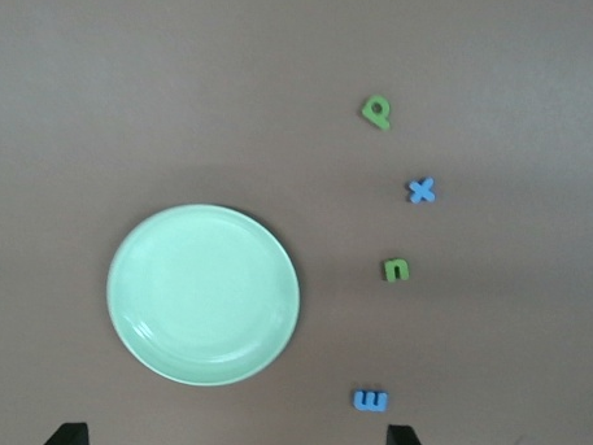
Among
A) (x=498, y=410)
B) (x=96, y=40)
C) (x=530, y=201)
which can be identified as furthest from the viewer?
(x=498, y=410)

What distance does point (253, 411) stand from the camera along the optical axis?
573 mm

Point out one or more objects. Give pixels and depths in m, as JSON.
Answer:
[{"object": "green plate", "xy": [203, 293], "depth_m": 0.540}]

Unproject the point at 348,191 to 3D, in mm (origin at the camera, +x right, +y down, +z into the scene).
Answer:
(54, -32, 536)

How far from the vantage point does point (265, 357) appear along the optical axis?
21.17 inches

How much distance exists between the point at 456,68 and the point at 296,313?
295 millimetres

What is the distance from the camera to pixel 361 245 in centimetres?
54.7

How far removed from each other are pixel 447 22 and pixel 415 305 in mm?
292

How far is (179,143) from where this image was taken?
0.516 meters

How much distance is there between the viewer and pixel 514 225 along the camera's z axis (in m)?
0.555

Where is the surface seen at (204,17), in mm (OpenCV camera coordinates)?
(-90, -197, 498)

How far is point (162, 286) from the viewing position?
53.5cm

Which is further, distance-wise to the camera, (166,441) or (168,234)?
(166,441)

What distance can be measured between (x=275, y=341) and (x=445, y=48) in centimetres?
34.5

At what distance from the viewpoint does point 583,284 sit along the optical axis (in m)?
0.572

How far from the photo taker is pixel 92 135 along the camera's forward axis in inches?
20.01

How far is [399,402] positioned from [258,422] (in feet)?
0.547

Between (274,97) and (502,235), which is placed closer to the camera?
(274,97)
